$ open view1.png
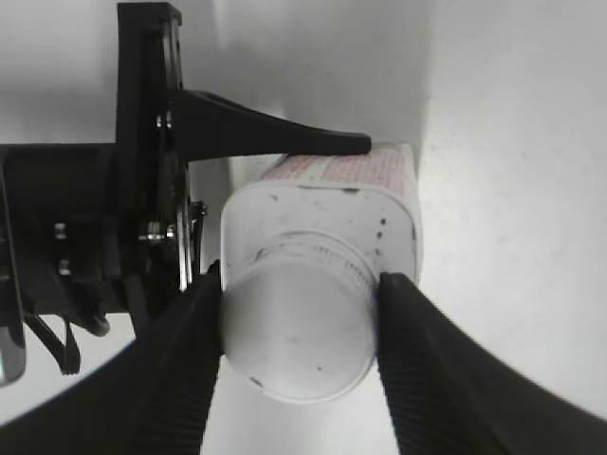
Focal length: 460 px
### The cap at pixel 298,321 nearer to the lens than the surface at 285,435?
Yep

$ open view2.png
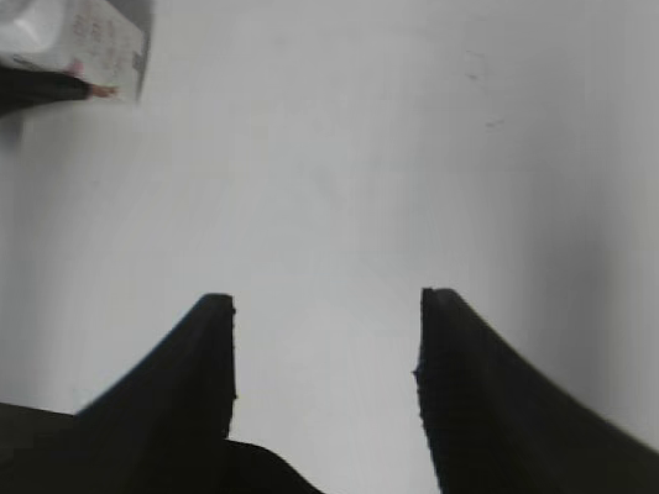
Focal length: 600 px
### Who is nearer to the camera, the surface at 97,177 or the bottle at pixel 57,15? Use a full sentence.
Of the surface at 97,177 and the bottle at pixel 57,15, the lower depth value goes to the bottle at pixel 57,15.

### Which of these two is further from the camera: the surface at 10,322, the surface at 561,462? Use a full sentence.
Depth comparison of the surface at 10,322 and the surface at 561,462: the farther is the surface at 10,322.

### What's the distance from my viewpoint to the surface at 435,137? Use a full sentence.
Seen from the camera, the surface at 435,137 lies at a depth of 37.4 cm.

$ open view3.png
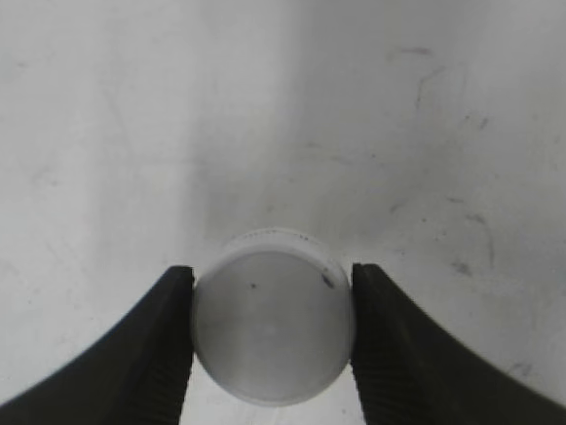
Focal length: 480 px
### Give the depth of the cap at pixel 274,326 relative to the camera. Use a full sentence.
The cap at pixel 274,326 appears at a camera distance of 11.0 cm.

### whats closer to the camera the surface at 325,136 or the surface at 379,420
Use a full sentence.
The surface at 325,136 and the surface at 379,420 differ in depth, and the closer of them is the surface at 379,420.

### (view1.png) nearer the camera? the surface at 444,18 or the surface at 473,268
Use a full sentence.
Of the surface at 444,18 and the surface at 473,268, nearest the camera position is the surface at 444,18.

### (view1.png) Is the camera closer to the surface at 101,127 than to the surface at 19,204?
Nope

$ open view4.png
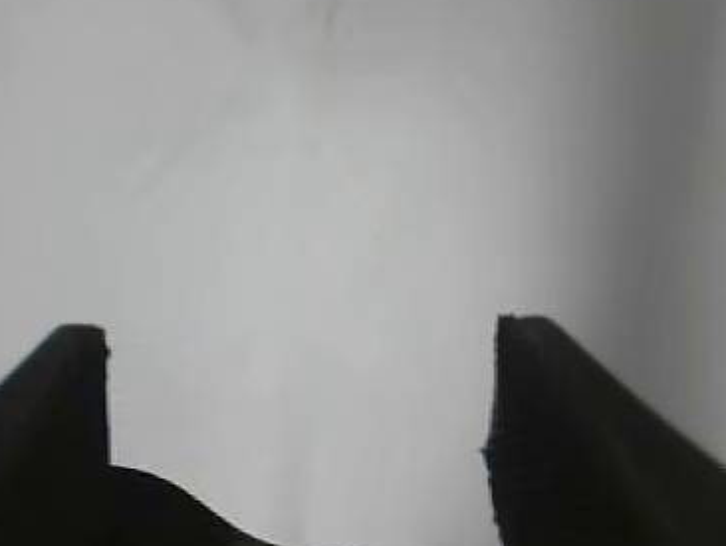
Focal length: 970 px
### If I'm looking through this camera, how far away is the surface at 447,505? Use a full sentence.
The image puts the surface at 447,505 at a depth of 34.7 cm.

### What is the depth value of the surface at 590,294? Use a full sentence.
The surface at 590,294 appears at a camera distance of 31.6 cm.

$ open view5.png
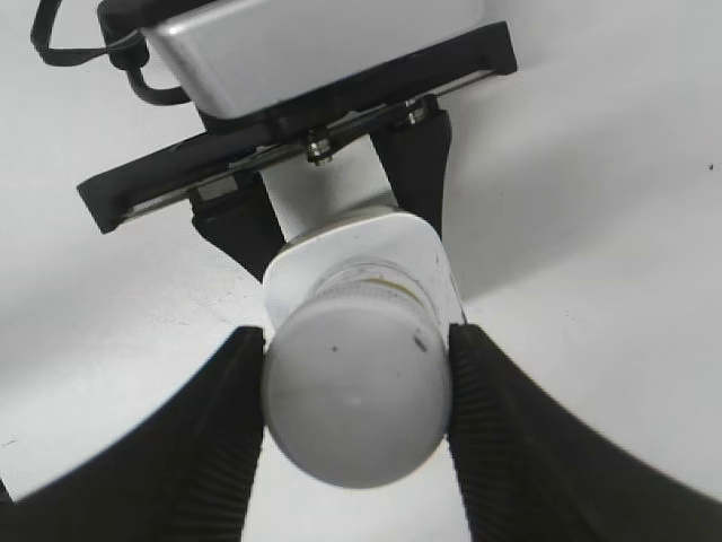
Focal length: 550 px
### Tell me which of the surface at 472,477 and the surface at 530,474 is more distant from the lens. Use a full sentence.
As for the surface at 472,477 and the surface at 530,474, the farther away is the surface at 472,477.

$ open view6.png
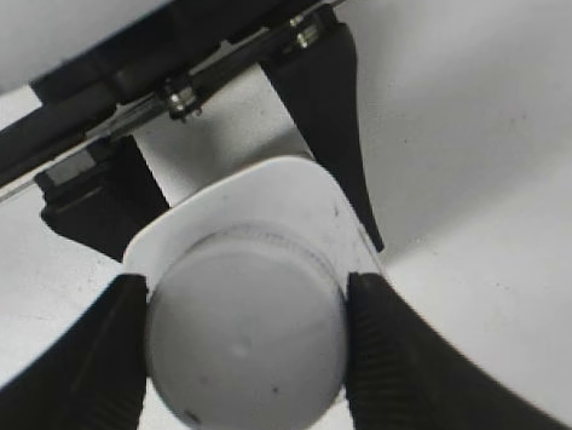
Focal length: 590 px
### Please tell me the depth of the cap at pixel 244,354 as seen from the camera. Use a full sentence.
Along the camera's viewing axis, the cap at pixel 244,354 is 10.4 cm out.

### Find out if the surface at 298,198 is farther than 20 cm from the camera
Nope

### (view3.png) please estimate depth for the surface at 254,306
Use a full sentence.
The surface at 254,306 has a depth from the camera of 11.0 cm.

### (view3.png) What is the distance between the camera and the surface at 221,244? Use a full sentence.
The estimated depth of the surface at 221,244 from the camera is 13.8 cm.

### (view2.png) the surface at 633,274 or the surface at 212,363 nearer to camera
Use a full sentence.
The nearer to the camera, of the surface at 633,274 and the surface at 212,363, is the surface at 212,363.

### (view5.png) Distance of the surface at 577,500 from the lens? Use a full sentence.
The distance from the camera to the surface at 577,500 is 6.2 cm.

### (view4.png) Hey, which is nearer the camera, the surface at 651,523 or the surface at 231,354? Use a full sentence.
Comparing how far the surface at 651,523 and the surface at 231,354 are from the camera, the nearer is the surface at 651,523.

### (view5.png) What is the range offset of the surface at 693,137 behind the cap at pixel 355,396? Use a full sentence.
The surface at 693,137 sits deeper in the scene than the cap at pixel 355,396, by 13.0 cm.

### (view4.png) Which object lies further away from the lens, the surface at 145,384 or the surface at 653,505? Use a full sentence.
When the surface at 145,384 and the surface at 653,505 are compared by camera distance, the farther is the surface at 145,384.

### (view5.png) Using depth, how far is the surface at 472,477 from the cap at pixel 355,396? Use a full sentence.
As the crow flies, the surface at 472,477 to the cap at pixel 355,396 is 2.5 cm.

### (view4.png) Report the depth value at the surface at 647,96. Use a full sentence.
The distance between the lens and the surface at 647,96 is 29.1 cm.

